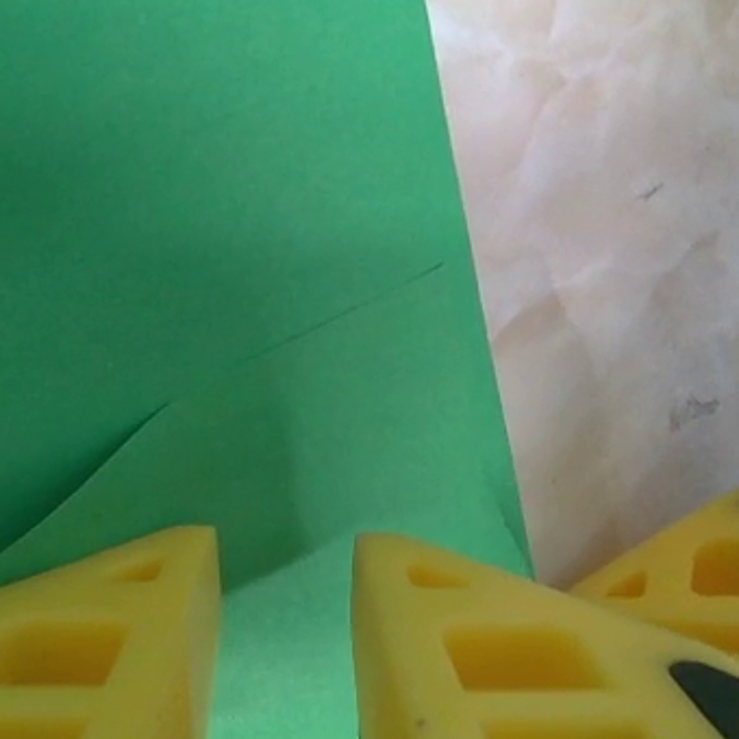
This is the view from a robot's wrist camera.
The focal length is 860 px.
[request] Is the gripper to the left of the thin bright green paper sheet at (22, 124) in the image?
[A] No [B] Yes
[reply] A
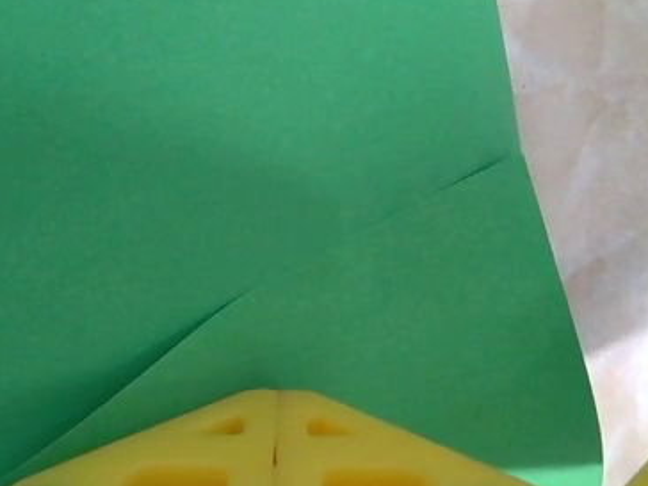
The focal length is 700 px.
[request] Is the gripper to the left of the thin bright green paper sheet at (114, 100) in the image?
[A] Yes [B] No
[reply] B
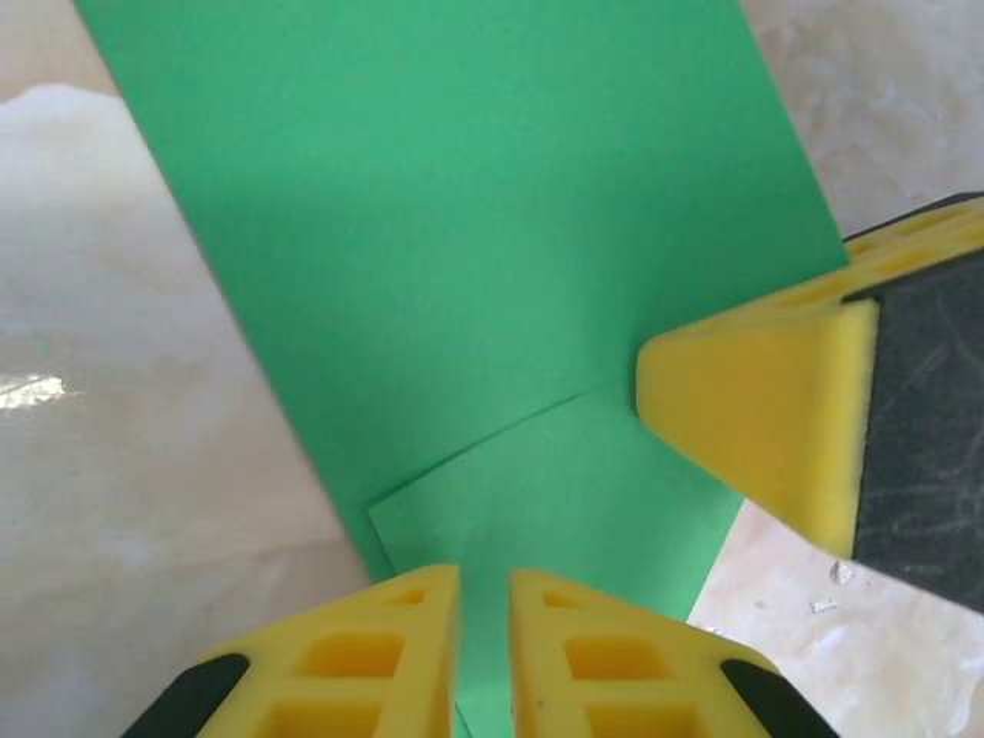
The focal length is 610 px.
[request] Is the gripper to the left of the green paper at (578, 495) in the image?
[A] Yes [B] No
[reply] A
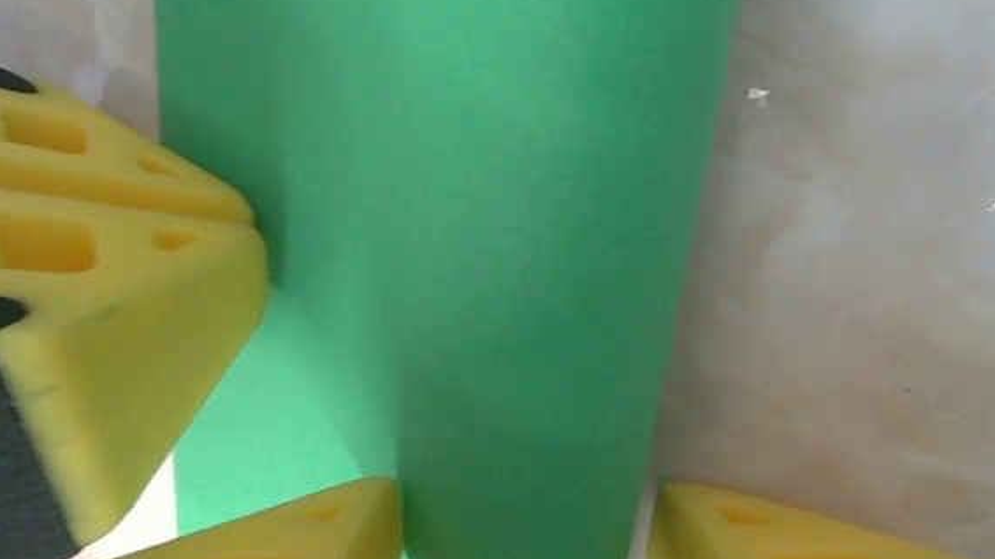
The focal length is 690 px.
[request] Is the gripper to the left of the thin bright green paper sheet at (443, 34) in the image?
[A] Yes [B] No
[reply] B
